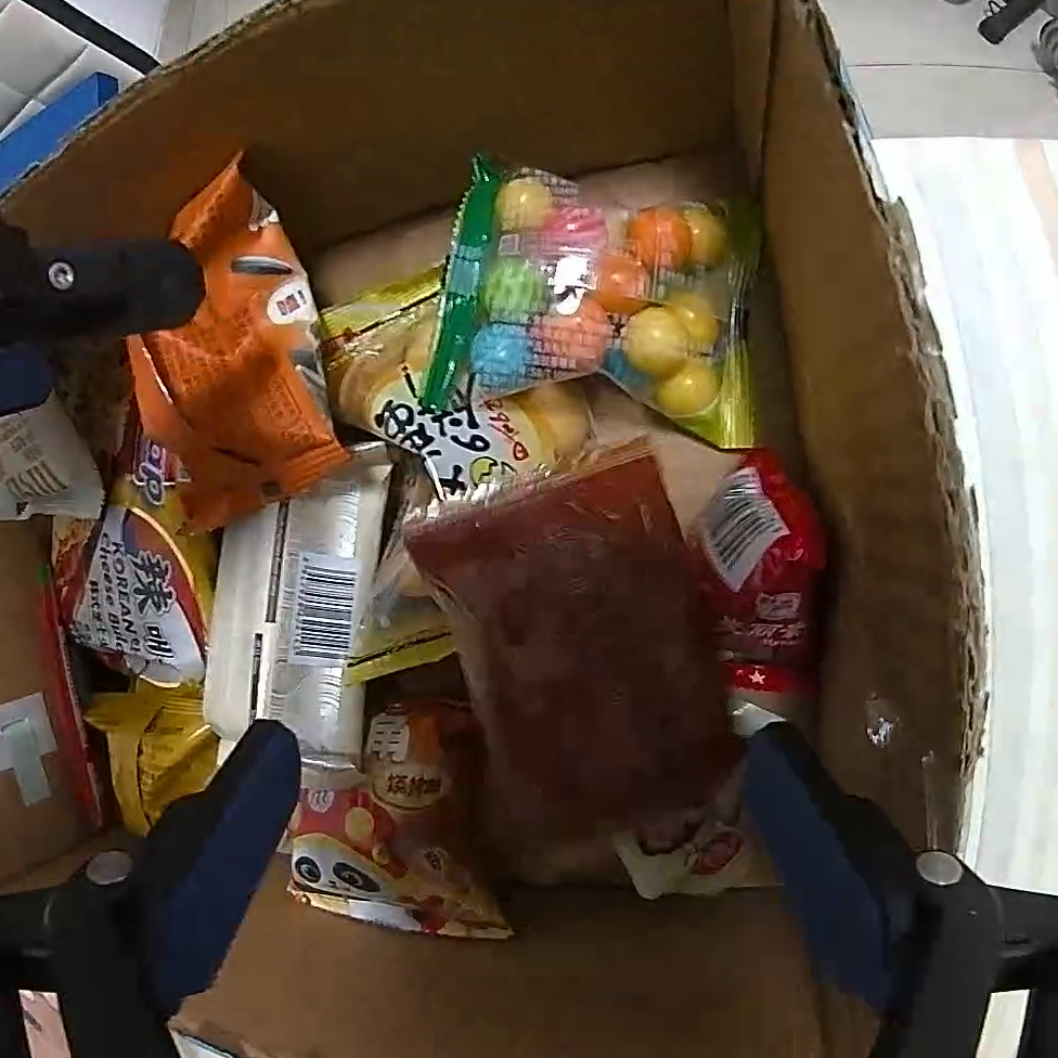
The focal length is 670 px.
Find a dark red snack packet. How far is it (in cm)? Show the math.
Pixel: (565, 583)
Edge pixels: (468, 680), (707, 614)
Apparent span = √((707 - 468)² + (680 - 614)²) = 248 px
Real span ≈ 5.8 cm
Distance = focal length × real span / apparent span = 670 × 5.8 / 248 = 15.7 cm
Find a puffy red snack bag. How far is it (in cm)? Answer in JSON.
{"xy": [757, 534], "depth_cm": 14.3}
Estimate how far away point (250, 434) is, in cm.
15.5
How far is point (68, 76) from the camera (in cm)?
53.2
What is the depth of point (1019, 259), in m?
0.155
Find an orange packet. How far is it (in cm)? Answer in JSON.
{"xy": [228, 388], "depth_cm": 15.8}
